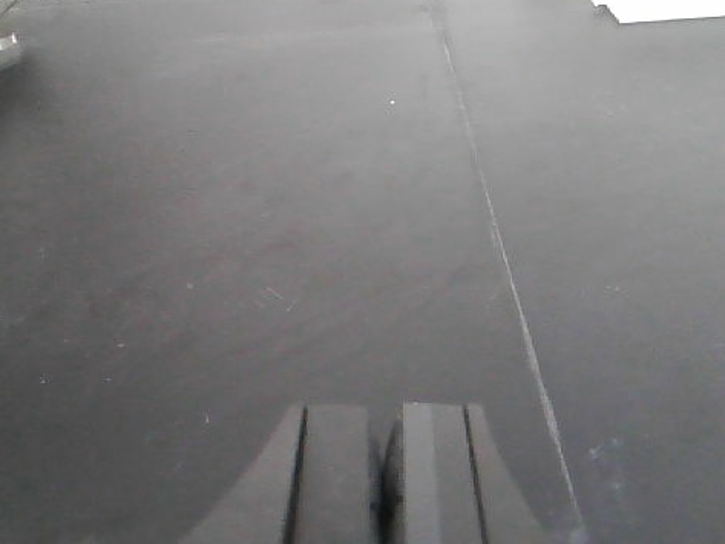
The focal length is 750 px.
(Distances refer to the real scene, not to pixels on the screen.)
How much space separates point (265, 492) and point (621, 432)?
0.744 ft

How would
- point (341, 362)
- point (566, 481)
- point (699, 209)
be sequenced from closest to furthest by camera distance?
point (566, 481), point (341, 362), point (699, 209)

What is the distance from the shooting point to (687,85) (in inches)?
20.83

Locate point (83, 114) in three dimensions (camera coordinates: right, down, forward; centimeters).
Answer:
(-20.4, -11.6, 56.5)

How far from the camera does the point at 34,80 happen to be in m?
0.621

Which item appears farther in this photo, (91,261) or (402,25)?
(402,25)

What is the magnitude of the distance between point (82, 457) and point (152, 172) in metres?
0.233

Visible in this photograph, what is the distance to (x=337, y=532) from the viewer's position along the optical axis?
0.282 feet

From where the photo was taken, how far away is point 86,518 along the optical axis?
27.4cm

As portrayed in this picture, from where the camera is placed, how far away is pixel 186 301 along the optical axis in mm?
373

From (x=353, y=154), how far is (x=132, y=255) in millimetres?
155

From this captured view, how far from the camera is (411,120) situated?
52.1 cm

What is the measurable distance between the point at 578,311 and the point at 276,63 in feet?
1.241

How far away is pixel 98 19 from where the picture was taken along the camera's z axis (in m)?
0.730

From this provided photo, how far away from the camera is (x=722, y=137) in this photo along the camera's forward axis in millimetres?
466

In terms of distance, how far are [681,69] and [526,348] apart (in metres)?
0.331

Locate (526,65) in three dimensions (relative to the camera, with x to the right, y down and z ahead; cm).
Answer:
(12.7, -16.1, 58.2)

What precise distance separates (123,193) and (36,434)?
0.633 ft

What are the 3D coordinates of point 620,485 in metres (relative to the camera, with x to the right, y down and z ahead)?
(0.091, 0.076, 0.268)

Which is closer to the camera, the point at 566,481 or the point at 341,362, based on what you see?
the point at 566,481

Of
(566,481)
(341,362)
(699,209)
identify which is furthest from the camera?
(699,209)

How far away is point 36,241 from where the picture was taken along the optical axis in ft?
1.399

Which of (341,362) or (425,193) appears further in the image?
(425,193)
